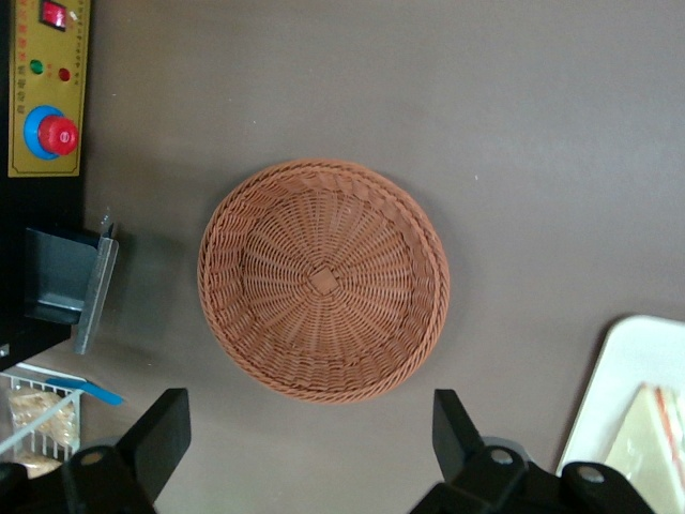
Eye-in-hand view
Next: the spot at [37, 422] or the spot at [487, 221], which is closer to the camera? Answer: the spot at [487, 221]
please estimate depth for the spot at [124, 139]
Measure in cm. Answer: about 52.5 cm
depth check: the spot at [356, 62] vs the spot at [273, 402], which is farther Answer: the spot at [273, 402]
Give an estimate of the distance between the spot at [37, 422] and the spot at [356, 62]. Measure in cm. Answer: about 63.7 cm
